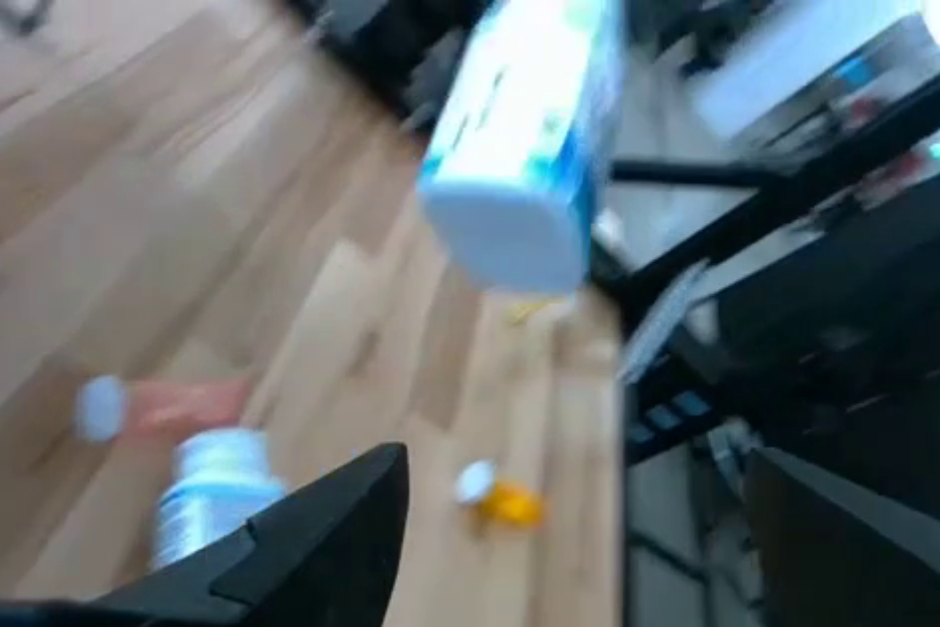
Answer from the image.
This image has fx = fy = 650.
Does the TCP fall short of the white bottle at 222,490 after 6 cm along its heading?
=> Yes
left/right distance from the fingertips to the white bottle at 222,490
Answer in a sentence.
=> I need to move sideways to line up with the white bottle at 222,490, and the move is 14.4 cm left.
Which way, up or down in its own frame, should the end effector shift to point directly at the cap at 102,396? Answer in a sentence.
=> In the gripper's frame, pointing straight at the cap at 102,396 requires the gripper to move down.
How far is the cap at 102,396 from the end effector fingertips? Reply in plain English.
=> Straight-line range from the fingertips to the cap at 102,396: 26.0 cm.
